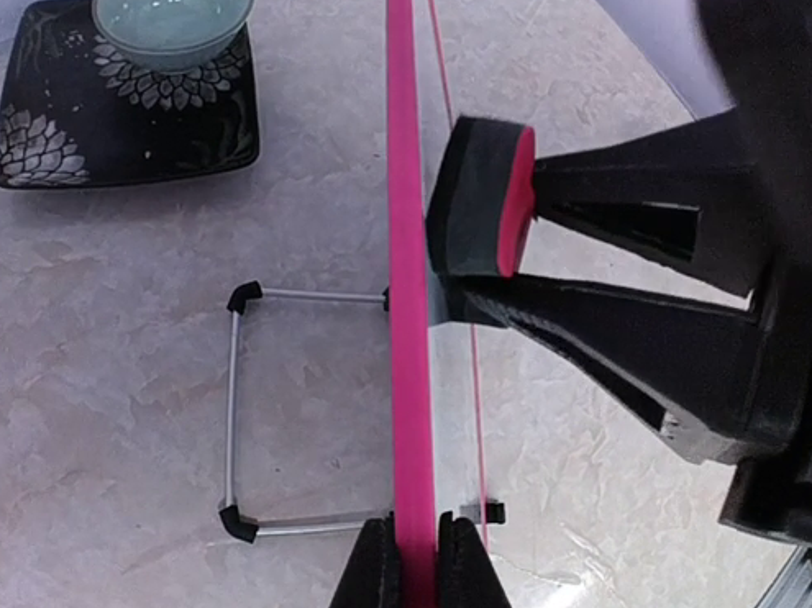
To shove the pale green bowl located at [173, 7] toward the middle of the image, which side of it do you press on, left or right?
left
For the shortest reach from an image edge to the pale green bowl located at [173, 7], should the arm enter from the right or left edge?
left
